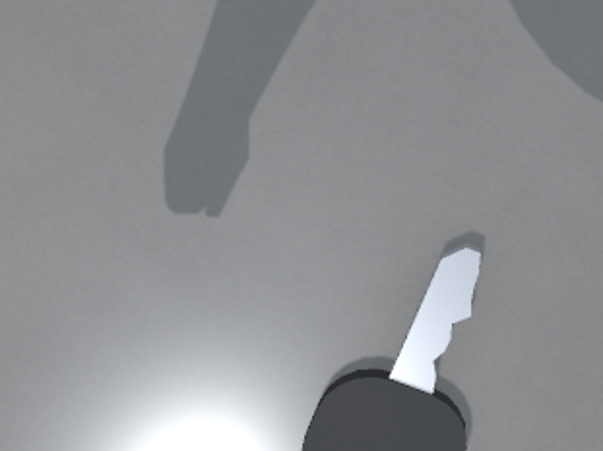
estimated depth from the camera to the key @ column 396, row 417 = 6 in
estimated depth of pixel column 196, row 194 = 6 in
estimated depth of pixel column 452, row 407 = 6 in
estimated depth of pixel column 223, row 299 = 6 in
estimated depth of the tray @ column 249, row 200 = 6 in
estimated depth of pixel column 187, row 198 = 6 in
